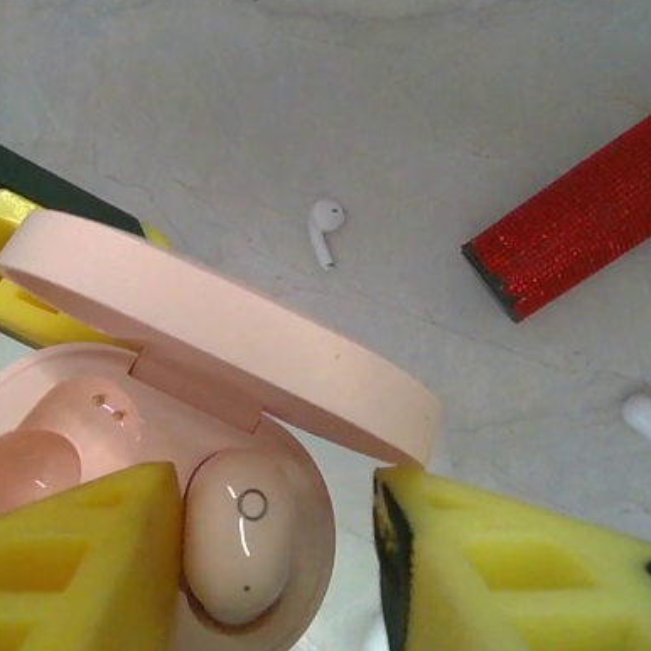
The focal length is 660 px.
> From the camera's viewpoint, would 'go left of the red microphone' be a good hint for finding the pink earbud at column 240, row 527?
Yes
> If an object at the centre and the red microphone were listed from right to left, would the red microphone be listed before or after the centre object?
Before
